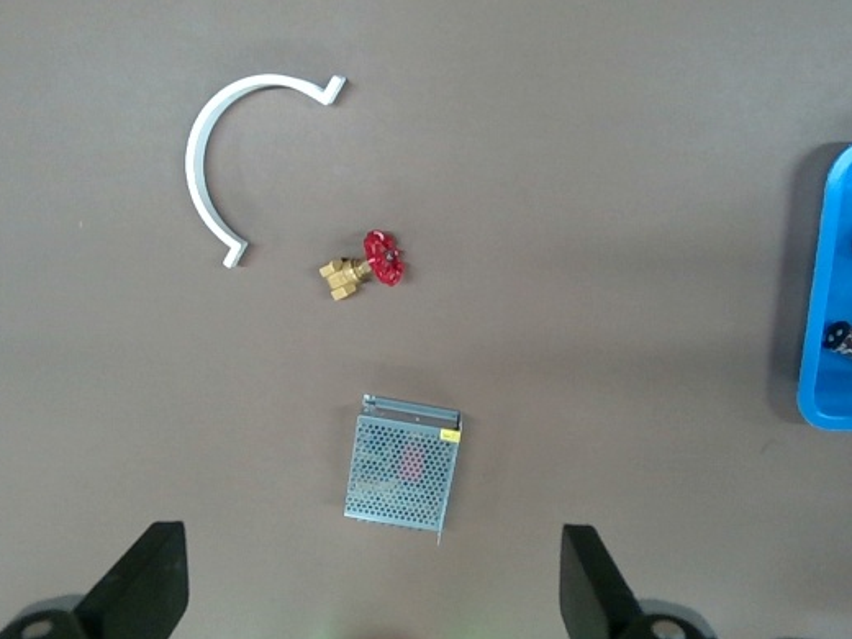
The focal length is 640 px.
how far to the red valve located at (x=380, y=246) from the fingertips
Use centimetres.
42.0 cm

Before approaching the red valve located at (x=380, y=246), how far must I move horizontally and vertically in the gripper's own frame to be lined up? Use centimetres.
left: 1.9 cm, up: 9.2 cm

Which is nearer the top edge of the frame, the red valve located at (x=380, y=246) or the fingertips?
the red valve located at (x=380, y=246)

